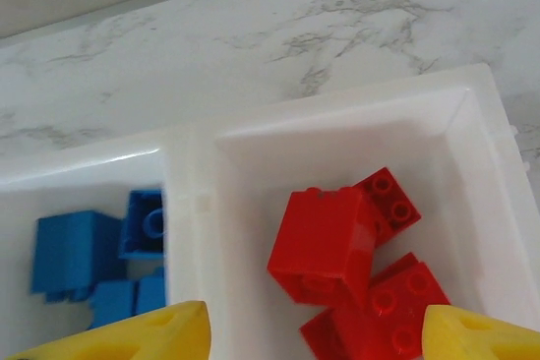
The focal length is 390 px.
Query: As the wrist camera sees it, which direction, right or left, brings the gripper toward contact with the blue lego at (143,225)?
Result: Left.
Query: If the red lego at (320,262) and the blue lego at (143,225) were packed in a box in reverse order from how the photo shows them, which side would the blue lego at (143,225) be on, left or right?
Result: Right.
